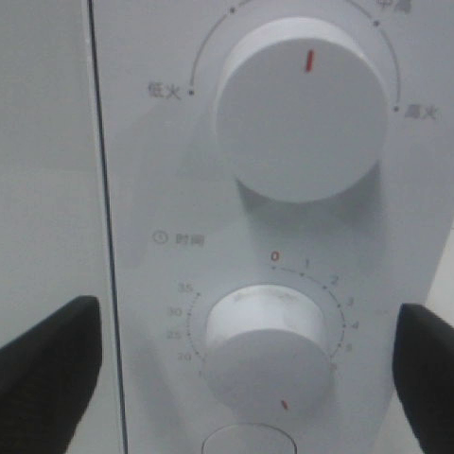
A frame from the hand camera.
**hey, quick one: if someone slid the button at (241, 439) over to the knob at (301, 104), would it be getting closer to the camera or farther from it?**
closer

**Should the gripper move down or up in the image to stay away from the knob?**
down

**If the robot picked up the button, which way would it have to carry it in the image to reach the knob, down or up?**
up

**which way should the knob move sideways to be horizontally centered in the image? one word please.**
left

